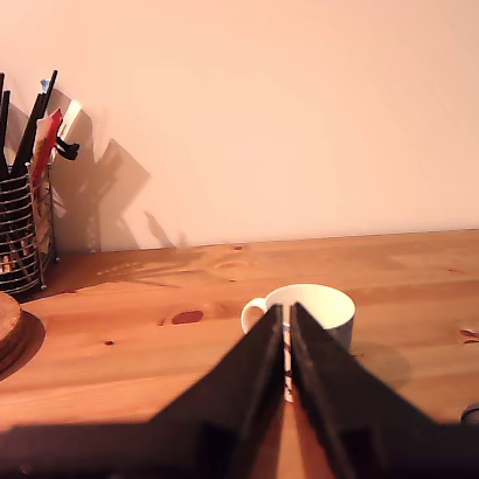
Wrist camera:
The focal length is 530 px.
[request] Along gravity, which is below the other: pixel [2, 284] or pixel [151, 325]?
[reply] pixel [151, 325]
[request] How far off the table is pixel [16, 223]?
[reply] 9.2 cm
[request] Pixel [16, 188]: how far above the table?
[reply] 13.3 cm
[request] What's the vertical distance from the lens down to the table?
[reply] 29.8 cm
